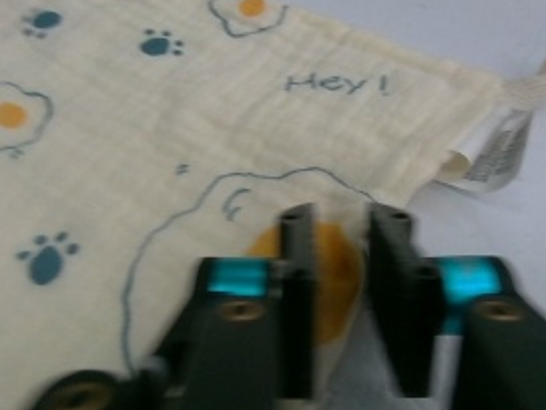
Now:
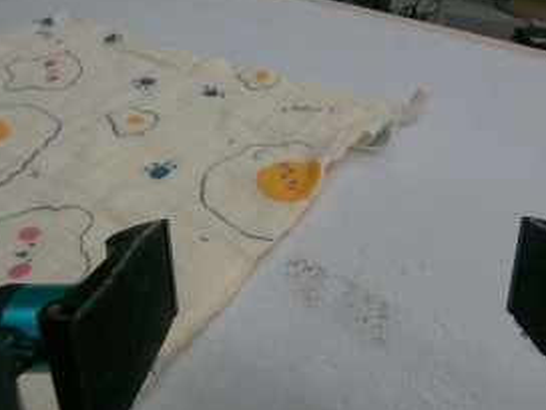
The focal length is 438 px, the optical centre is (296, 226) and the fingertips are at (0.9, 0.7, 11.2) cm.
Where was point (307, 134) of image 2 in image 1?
[333, 149]
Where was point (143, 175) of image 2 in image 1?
[17, 276]
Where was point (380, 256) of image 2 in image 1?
out of view
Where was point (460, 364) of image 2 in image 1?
out of view
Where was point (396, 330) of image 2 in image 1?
out of view
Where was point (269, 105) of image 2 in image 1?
[263, 74]
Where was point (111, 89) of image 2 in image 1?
out of view
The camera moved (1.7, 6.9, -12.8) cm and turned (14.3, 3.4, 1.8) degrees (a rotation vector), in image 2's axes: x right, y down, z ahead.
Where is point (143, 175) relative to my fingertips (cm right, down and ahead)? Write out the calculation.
Same point in image 1: (17, 276)
Lens distortion: small
With the camera's turn undone = (17, 276) rotated by (-14.3, -3.4, -1.8) degrees = (-38, 408)
Disparity in y = 408 - 175 = 233 px
Pixels from centre = 408 - 226 = 182 px
Depth = (focal length * move down - pixels from centre * move ahead) / disparity = (438 * 6.9 - 182 * (-12.8)) / 233 = (3022.2 - (-2329.6)) / 233 = 5351.8 / 233 = 23.0 cm
Right of the camera = (x - centre x) * depth / focal length = (143 - 296) * 23.0 / 438 = -8.0 cm
Down from the camera = (y - centre y) * depth / focal length = (175 - 226) * 23.0 / 438 = -2.7 cm
Offset = (right, down, depth) - fingertips = (-8.0, -2.7, 23.0) - (0.9, 0.7, 11.2) = (-8.9, -3.4, 11.8) cm
Between the fingers? no
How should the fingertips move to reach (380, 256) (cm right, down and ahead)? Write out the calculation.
Same point in image 1: out of view, so can't triangulate
Depth by eye: about 19.4 cm
Right of the camera = (x - centre x) * depth / focal length = (380 - 296) * 19.4 / 438 = 3.7 cm
Down from the camera = (y - centre y) * depth / focal length = (256 - 226) * 19.4 / 438 = 1.3 cm
Offset = (right, down, depth) - fingertips = (3.7, 1.3, 19.4) - (0.9, 0.7, 11.2) = (2.8, 0.6, 8.2) cm
Between the fingers? no
